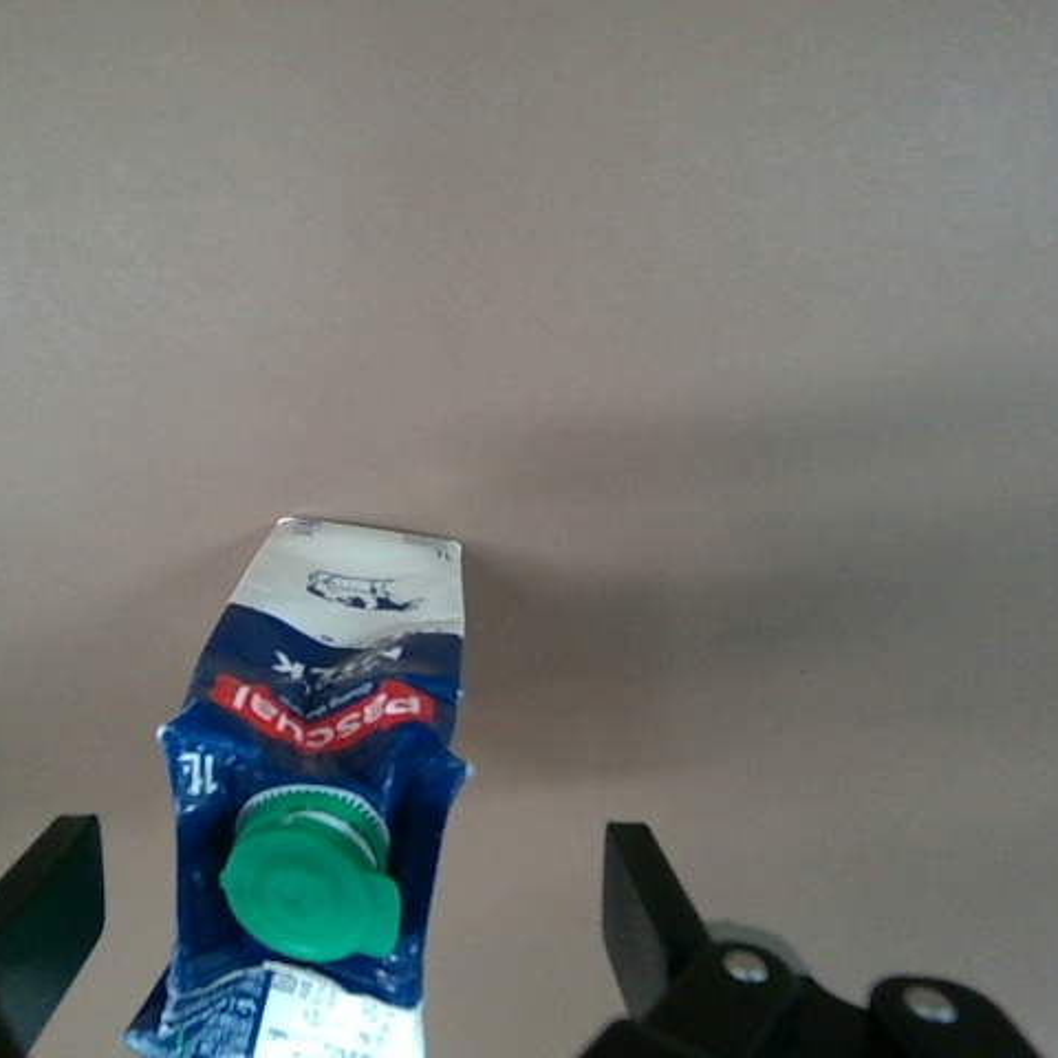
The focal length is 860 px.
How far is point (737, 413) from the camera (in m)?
0.334
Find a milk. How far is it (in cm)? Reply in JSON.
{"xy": [314, 750], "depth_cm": 17.9}
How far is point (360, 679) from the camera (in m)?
0.206
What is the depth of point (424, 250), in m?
0.323
